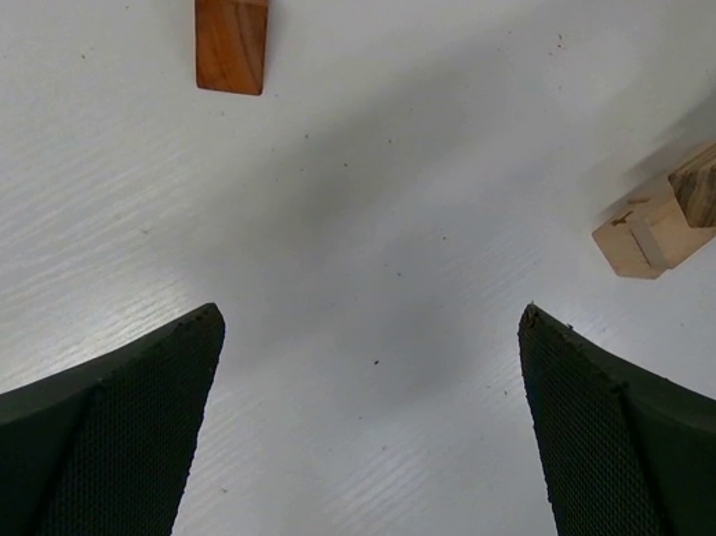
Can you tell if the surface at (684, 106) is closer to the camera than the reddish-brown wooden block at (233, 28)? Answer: nope
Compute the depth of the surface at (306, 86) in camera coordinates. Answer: approximately 10.2 inches
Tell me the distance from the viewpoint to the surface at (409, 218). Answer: approximately 10.7 inches
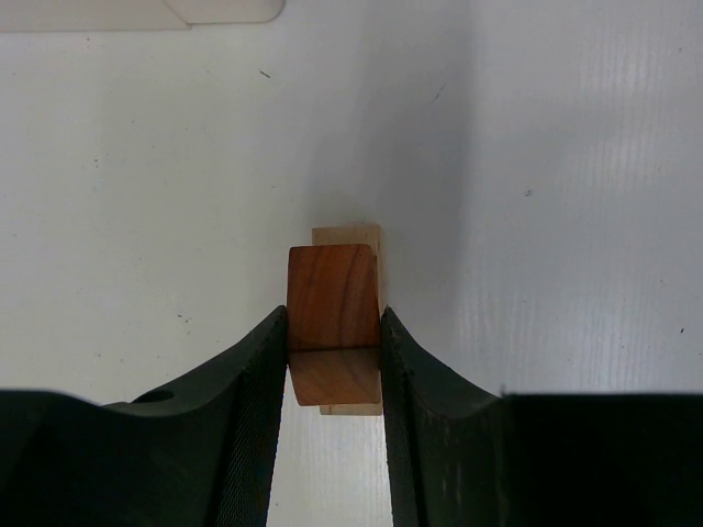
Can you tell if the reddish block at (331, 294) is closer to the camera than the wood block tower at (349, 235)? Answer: yep
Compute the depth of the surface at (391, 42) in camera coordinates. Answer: approximately 9.2 inches
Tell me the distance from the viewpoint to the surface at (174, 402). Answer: approximately 2.8 inches
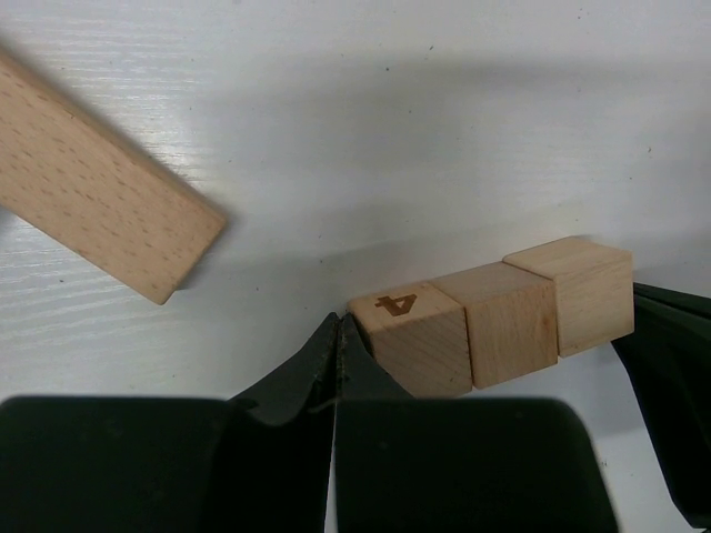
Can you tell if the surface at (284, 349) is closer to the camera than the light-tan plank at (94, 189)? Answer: nope
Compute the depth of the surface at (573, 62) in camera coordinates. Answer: approximately 5.9 inches
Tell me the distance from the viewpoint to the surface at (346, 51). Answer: approximately 5.2 inches
